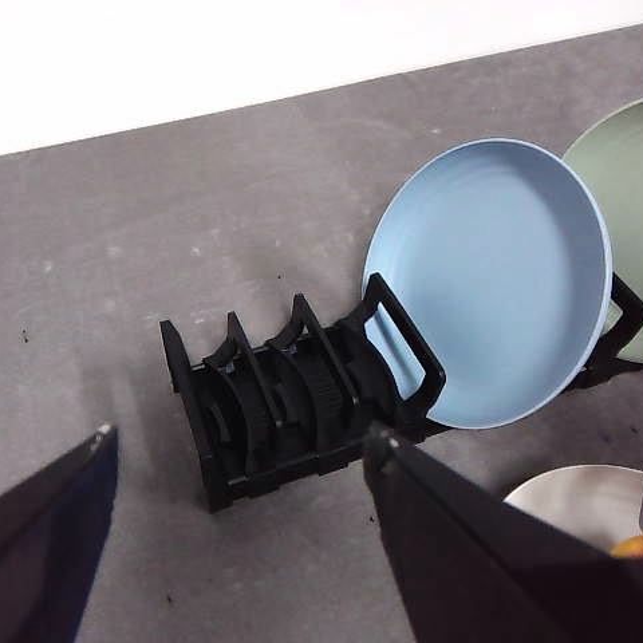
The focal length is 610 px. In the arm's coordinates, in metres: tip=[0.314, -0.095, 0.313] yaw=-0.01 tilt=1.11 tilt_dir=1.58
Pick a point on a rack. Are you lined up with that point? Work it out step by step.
Rack: at (272, 402)
Spot straight below the gripper: below the picture
Gap right in the picture: about 0.011 m
Gap up in the picture: about 0.168 m
Picture right, in the arm's axes = (cos(yaw), sin(yaw)) = (cos(-0.01), sin(-0.01)) = (1.000, -0.010)
Picture up, in the arm's axes = (-sin(yaw), cos(yaw)) = (0.010, 1.000)
Move = gap right * picture right + gap up * picture up = 0.011 * (1.000, -0.010) + 0.168 * (0.010, 1.000) = (0.013, 0.168) m
Target = tip + move = (0.314, -0.095) + (0.013, 0.168) = (0.327, 0.073) m
Distance to move = sqrt(0.013^2 + 0.168^2) = 0.169 m
Lined up (within 0.02 m)? 0.169 >= 0.02, so no
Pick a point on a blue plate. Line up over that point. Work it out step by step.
Blue plate: at (488, 281)
Spot straight below the gripper: below the picture
Gap right in the picture: about 0.171 m
Gap up in the picture: about 0.251 m
Picture right, in the arm's axes = (cos(yaw), sin(yaw)) = (cos(-0.01), sin(-0.01)) = (1.000, -0.010)
Picture up, in the arm's axes = (-sin(yaw), cos(yaw)) = (0.010, 1.000)
Move = gap right * picture right + gap up * picture up = 0.171 * (1.000, -0.010) + 0.251 * (0.010, 1.000) = (0.174, 0.249) m
Target = tip + move = (0.314, -0.095) + (0.174, 0.249) = (0.488, 0.154) m
Distance to move = sqrt(0.174^2 + 0.249^2) = 0.304 m
Lined up before moving (within 0.02 m)? 0.304 >= 0.02, so no
